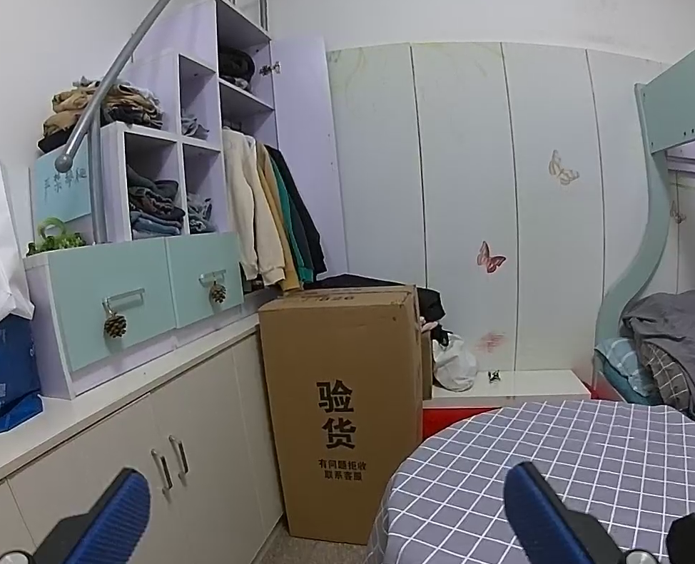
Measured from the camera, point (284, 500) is 137.9 cm away.
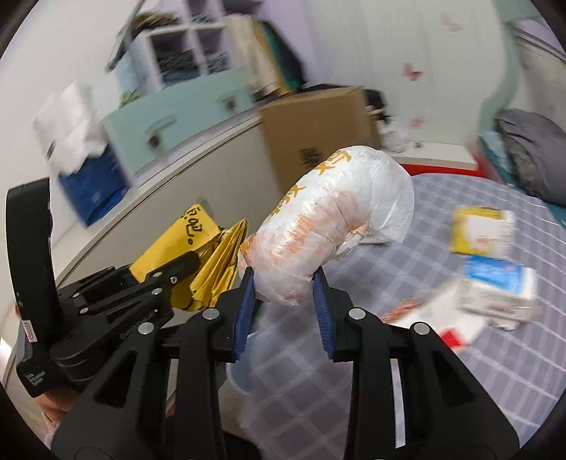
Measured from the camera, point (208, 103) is 81.3 cm away.
